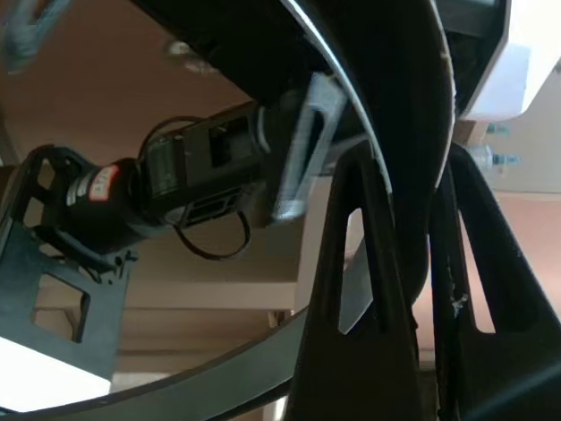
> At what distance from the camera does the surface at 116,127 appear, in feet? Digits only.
4.6
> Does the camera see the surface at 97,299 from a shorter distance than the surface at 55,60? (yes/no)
Yes
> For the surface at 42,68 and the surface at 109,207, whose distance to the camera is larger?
surface at 42,68
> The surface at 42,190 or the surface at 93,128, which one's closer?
surface at 42,190
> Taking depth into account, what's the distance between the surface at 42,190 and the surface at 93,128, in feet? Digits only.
2.8
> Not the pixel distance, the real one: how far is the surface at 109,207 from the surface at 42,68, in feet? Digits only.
2.8
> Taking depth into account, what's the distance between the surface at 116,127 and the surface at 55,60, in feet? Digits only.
0.7
